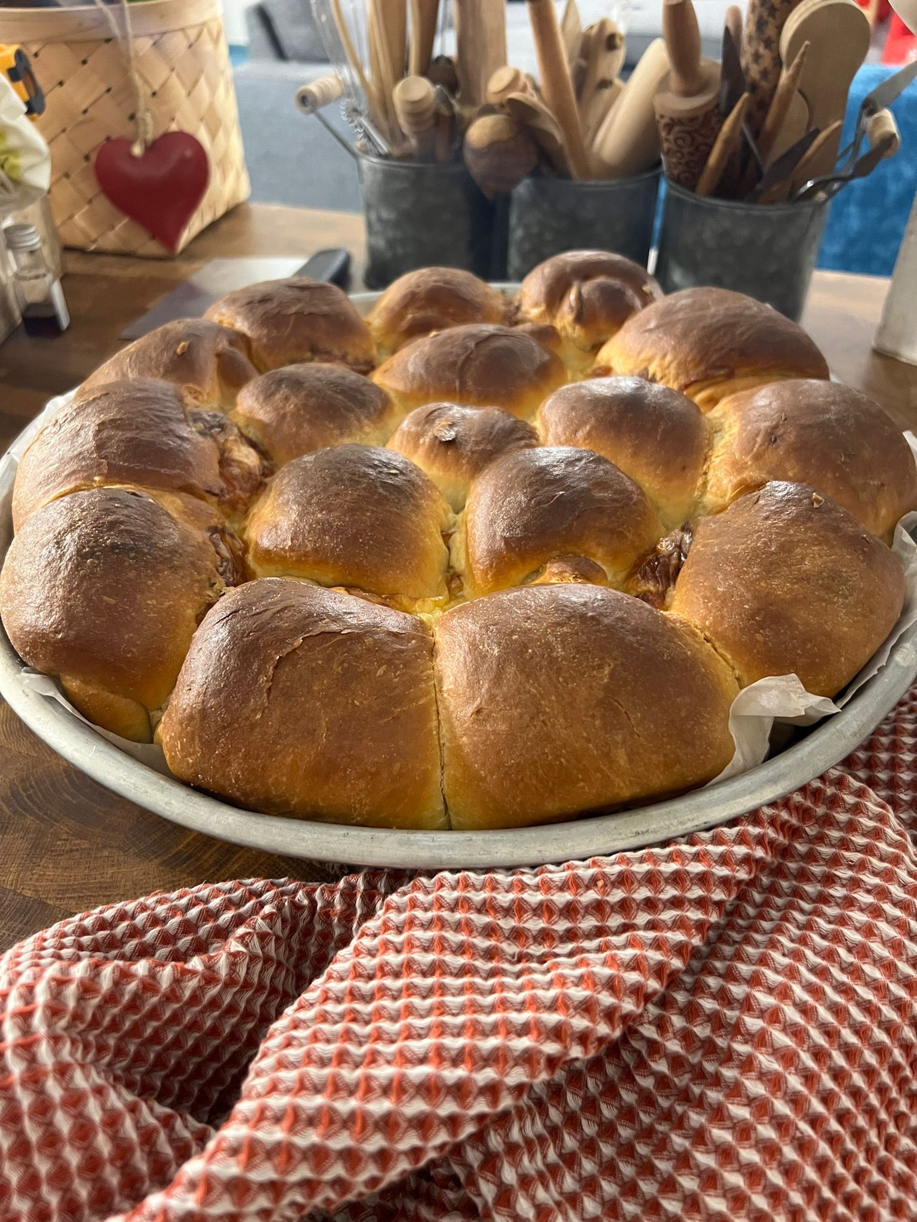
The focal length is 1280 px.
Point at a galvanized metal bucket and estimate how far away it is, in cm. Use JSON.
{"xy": [741, 247], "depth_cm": 74.3}
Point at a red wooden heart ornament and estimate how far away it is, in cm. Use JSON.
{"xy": [156, 182], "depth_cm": 87.0}
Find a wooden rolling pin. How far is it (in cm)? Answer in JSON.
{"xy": [632, 120], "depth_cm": 75.6}
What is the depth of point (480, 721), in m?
0.485
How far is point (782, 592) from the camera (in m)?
0.515
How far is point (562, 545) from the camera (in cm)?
53.6
